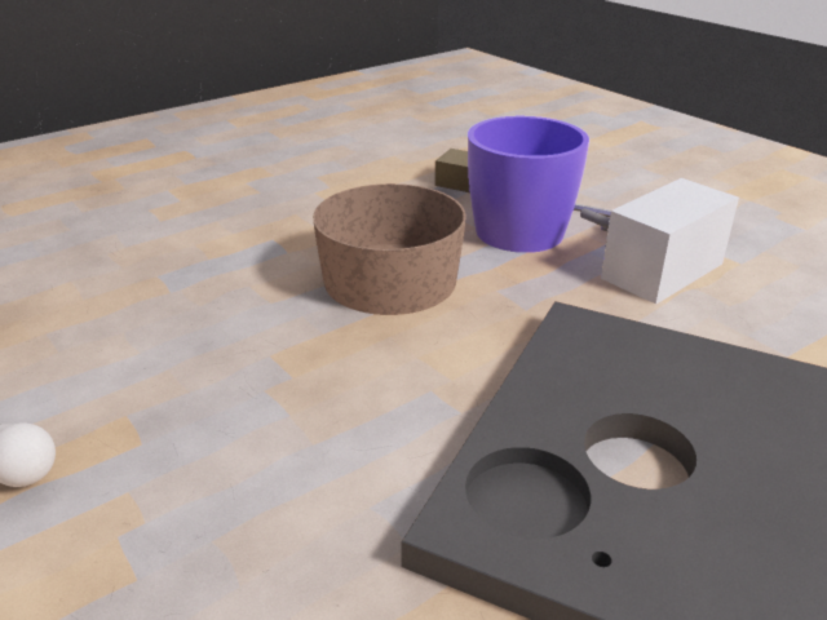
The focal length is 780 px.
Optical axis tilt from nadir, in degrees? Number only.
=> 57
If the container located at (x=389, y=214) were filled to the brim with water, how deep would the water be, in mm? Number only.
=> 44
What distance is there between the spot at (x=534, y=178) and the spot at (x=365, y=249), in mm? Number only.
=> 133
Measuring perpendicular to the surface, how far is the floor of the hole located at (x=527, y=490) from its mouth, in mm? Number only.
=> 10
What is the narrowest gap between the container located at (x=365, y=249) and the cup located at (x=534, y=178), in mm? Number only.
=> 29
